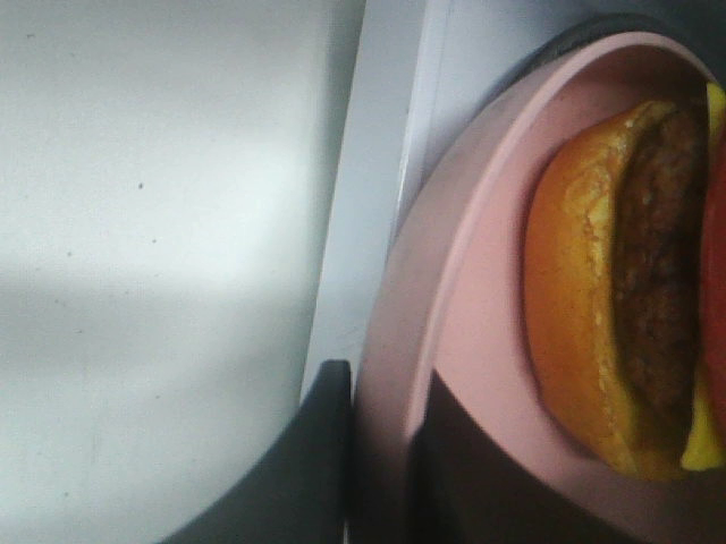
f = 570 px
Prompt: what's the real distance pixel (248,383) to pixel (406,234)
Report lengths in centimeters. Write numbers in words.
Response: nine centimetres

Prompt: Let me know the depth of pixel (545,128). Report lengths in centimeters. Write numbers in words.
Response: fifteen centimetres

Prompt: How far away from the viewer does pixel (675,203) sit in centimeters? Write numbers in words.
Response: fourteen centimetres

